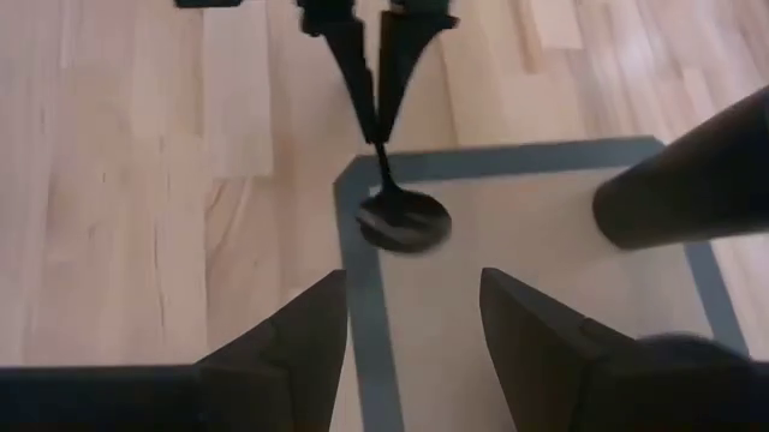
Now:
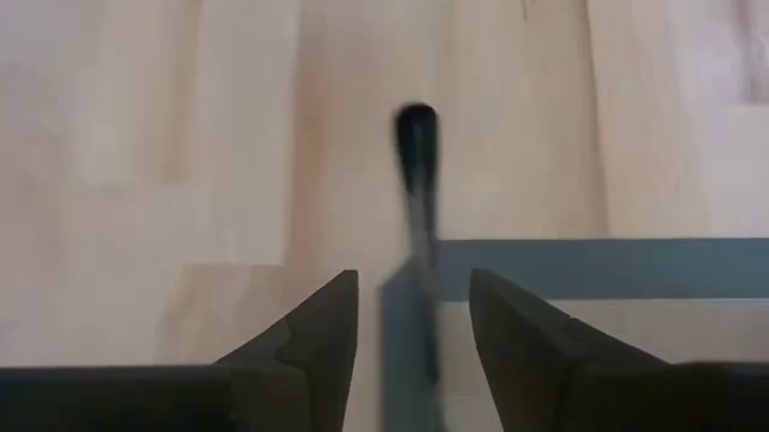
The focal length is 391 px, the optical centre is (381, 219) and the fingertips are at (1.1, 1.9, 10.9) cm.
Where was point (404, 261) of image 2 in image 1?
[351, 158]
